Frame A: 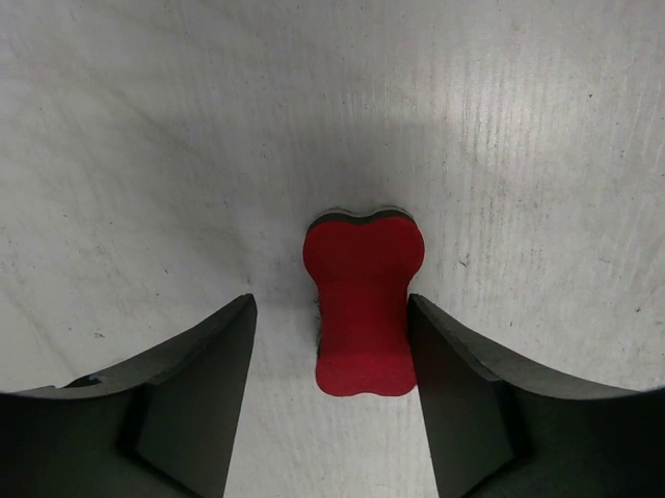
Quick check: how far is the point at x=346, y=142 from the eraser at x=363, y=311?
approx. 57mm
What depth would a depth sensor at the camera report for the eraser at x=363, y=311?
approx. 139mm
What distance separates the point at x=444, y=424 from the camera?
approx. 100mm
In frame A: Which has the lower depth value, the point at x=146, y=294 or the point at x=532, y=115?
the point at x=532, y=115
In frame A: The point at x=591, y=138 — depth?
approx. 131mm
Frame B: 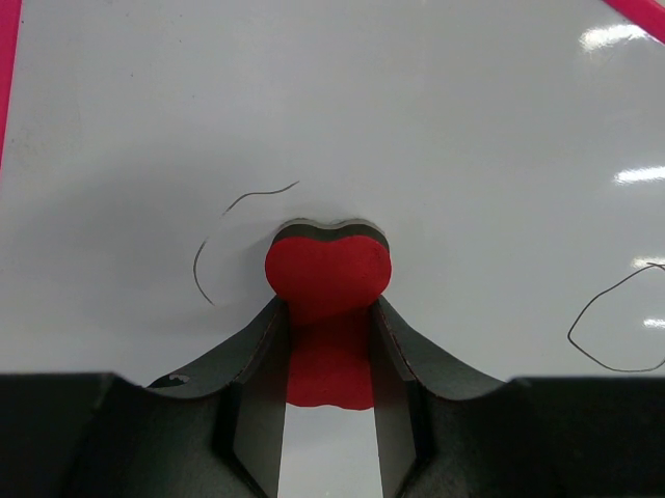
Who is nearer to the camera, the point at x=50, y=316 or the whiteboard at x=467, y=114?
the whiteboard at x=467, y=114
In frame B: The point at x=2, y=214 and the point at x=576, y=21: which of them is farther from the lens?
the point at x=2, y=214
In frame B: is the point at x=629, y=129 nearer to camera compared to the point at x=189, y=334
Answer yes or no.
yes
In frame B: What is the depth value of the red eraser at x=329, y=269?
approx. 128mm
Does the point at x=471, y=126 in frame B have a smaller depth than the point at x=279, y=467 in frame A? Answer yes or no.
yes
